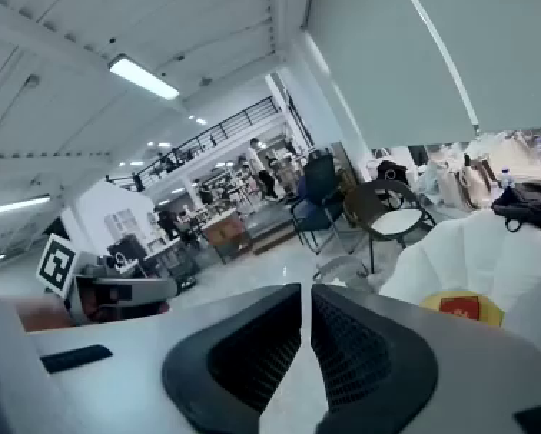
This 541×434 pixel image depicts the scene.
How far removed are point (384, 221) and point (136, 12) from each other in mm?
2692

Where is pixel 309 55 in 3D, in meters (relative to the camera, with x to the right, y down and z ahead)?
(0.463, -2.096, 2.307)

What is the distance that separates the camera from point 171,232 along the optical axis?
4384 millimetres

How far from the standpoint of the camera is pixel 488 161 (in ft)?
2.71

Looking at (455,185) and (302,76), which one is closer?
(455,185)

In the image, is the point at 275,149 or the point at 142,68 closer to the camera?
the point at 142,68

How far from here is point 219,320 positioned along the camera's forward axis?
0.279 feet

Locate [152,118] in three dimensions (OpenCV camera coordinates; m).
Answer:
(-2.126, -1.644, 3.396)

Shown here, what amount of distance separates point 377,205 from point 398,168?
1.463ft

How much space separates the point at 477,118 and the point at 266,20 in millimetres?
2826

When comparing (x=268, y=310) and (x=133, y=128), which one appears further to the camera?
(x=133, y=128)

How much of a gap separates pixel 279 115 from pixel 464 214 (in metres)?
3.80

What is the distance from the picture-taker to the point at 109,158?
3.65m

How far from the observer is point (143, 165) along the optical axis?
4292 mm

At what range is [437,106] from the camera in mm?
993

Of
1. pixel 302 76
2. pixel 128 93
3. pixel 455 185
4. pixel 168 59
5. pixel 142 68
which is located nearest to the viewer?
pixel 455 185

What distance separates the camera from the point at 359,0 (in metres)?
1.00

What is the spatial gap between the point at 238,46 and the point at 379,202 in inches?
112.48

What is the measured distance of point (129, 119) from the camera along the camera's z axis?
299.9cm

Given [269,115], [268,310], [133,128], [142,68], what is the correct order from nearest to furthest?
[268,310] → [142,68] → [133,128] → [269,115]

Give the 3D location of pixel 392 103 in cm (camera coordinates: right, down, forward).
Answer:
(99.9, -91.6, 144.5)

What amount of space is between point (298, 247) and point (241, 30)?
9.842ft

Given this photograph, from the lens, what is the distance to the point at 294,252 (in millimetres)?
2859
